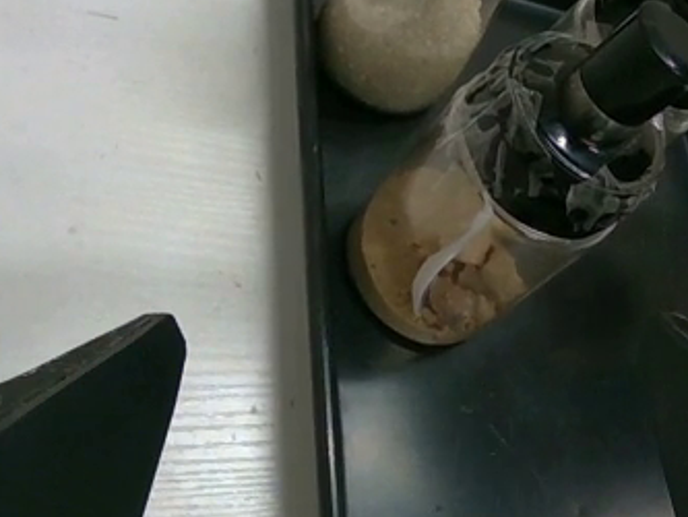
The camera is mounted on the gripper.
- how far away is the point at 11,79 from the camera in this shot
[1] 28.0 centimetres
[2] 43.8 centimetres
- [1] 28.0 centimetres
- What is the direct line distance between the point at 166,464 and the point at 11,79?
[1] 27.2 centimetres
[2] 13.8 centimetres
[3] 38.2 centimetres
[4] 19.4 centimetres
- [2] 13.8 centimetres
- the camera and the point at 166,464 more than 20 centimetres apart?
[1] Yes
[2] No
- [1] Yes
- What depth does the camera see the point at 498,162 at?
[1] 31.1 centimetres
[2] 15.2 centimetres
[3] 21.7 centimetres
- [3] 21.7 centimetres
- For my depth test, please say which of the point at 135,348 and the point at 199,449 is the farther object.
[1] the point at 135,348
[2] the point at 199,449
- [2] the point at 199,449
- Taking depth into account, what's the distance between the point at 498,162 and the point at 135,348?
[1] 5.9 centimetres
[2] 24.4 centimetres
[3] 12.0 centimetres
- [3] 12.0 centimetres
